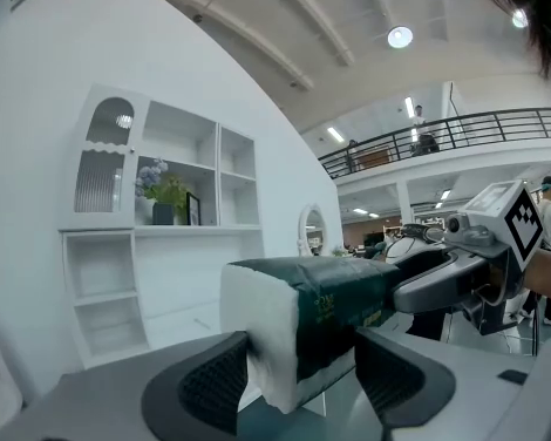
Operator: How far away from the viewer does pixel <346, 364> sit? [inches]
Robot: 3.1 inches.
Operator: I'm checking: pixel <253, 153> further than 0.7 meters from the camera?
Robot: Yes.
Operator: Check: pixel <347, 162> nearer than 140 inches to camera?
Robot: No.
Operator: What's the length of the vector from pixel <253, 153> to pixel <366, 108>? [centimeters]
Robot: 578.8 centimeters.
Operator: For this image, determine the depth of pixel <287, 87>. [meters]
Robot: 4.928 meters.
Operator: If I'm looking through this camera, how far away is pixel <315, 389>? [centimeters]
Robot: 6.5 centimeters.
